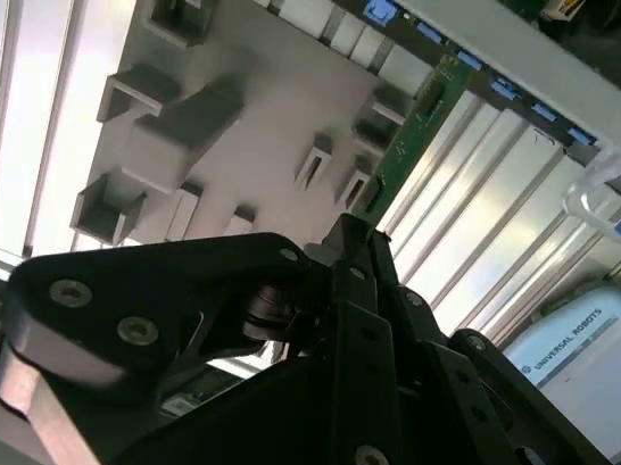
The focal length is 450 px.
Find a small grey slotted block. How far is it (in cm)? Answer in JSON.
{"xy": [142, 84], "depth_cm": 30.1}
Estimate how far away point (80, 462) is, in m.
0.065
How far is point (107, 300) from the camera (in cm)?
7.6
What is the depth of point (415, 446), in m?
0.083
